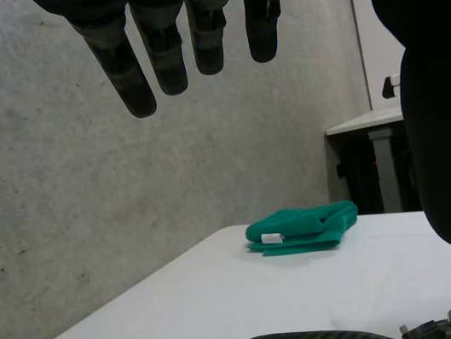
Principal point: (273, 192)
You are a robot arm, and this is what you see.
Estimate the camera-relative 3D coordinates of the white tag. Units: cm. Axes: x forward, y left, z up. (71.1, 1.2, -9.8)
